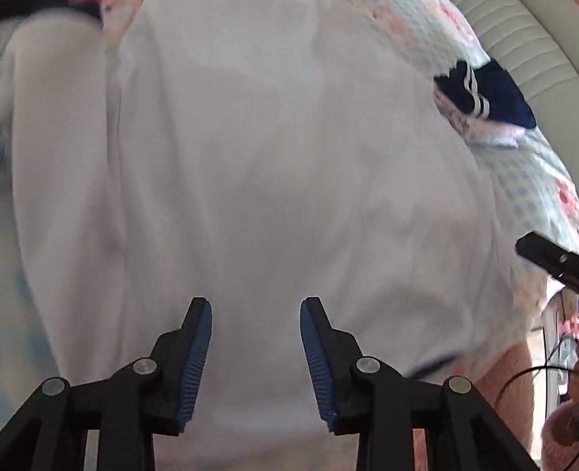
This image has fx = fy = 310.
(1) What's the depth to the spot at pixel x=277, y=47? Round it.
Solution: It's 26 centimetres away.
(2) distance the spot at pixel x=285, y=107 and the spot at pixel x=113, y=110
Round it.
Solution: Looks like 12 centimetres.
(3) Tell me which of the spot at pixel x=198, y=75 and the spot at pixel x=113, y=110 sits nearer to the lens.
Solution: The nearer one is the spot at pixel x=113, y=110.
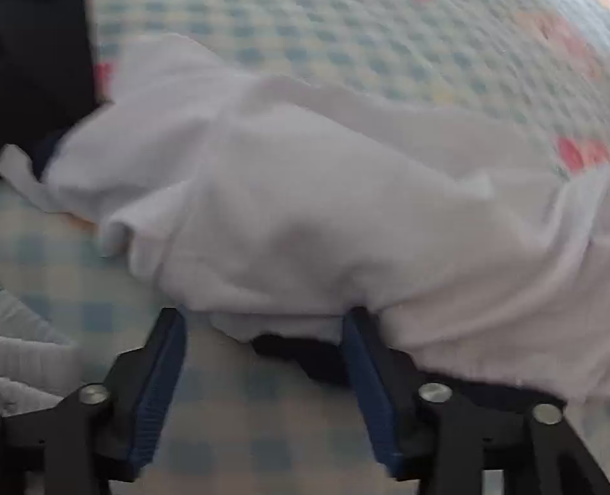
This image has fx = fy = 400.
(4) What's the depth to the spot at pixel x=509, y=467? Round it.
Solution: It's 7 centimetres away.
(5) distance the spot at pixel x=59, y=298 and the spot at pixel x=461, y=282
Round it.
Solution: Looks like 15 centimetres.
(6) Tell me which of the spot at pixel x=334, y=254 and the spot at pixel x=2, y=161 sits nearer to the lens.
Solution: The nearer one is the spot at pixel x=334, y=254.
